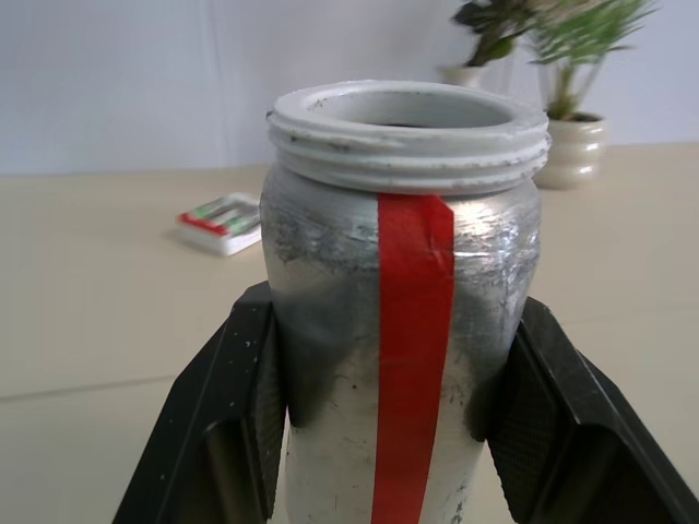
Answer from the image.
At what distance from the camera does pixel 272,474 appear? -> Pixel 272,474 lies at roughly 7.1 centimetres from the camera.
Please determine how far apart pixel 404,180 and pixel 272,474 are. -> Pixel 404,180 and pixel 272,474 sit about 5.2 centimetres from each other.
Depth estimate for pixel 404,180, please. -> Relative to the camera, pixel 404,180 sits at a depth of 5.7 centimetres.
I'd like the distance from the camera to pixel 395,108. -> Pixel 395,108 lies at roughly 8.3 centimetres from the camera.
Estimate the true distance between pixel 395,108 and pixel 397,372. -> Measured point to point, pixel 395,108 and pixel 397,372 are 5.0 centimetres apart.
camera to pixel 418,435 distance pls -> Along the camera's viewing axis, pixel 418,435 is 7.0 centimetres out.
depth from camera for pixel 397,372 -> The distance between the lens and pixel 397,372 is 6.3 centimetres.
